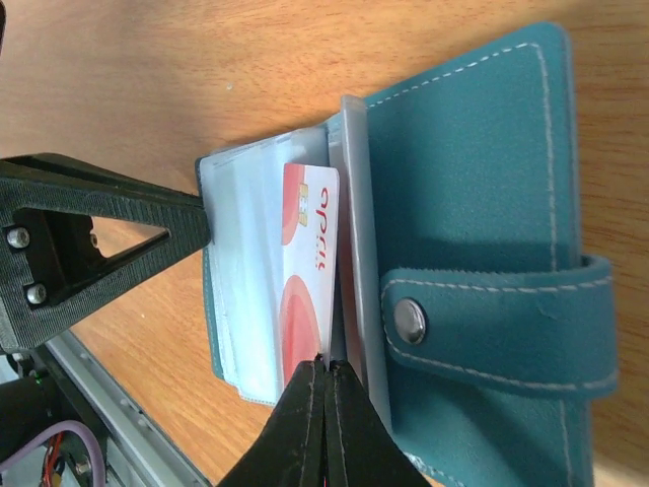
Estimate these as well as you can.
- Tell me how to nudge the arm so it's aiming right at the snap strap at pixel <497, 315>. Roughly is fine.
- Right: 3 cm; up: 3 cm
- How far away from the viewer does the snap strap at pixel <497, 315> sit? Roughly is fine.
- Approximately 7 cm
